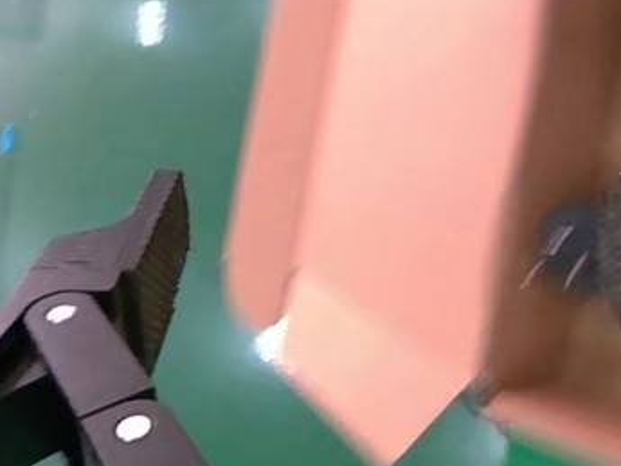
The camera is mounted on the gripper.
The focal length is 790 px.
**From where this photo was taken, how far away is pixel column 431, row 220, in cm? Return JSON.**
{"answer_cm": 34}

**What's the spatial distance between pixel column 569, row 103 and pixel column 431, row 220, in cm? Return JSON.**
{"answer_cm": 8}

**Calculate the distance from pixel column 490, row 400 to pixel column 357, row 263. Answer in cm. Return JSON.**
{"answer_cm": 10}

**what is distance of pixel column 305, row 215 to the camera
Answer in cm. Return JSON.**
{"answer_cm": 42}

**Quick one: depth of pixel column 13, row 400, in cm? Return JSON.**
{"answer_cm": 11}

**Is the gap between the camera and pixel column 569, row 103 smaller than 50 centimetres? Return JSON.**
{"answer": true}

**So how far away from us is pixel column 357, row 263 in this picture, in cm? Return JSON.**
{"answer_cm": 38}

